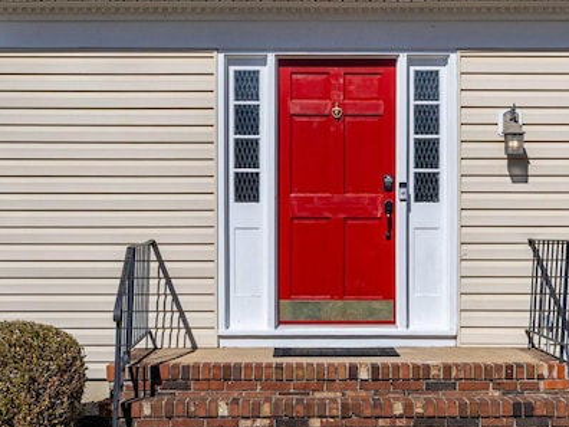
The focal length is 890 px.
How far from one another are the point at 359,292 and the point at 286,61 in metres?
1.83

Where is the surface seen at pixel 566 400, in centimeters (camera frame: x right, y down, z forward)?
(177, 117, 547)

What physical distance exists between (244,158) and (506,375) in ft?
8.29

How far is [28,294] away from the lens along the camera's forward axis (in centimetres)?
679

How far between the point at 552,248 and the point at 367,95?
1796mm

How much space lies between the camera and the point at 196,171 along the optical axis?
6.75 metres

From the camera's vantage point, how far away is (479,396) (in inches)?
222

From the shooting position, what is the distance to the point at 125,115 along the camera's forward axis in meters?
6.80

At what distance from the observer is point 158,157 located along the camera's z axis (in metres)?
6.77

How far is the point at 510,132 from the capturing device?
6.47 meters

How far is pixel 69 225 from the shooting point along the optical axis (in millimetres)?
6790

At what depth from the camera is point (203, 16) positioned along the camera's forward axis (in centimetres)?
679

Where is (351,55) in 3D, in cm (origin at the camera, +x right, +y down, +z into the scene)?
(50, -118, 674)

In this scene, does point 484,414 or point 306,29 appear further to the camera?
point 306,29

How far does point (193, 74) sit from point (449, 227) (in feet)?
7.33

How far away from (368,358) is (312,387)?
0.55 meters

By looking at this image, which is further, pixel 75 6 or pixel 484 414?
pixel 75 6

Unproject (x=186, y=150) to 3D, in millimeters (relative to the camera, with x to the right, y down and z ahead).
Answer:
(-731, -470, 6758)

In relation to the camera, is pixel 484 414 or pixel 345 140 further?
pixel 345 140

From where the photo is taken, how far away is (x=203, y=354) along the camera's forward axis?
6299mm

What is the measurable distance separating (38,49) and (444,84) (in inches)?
120
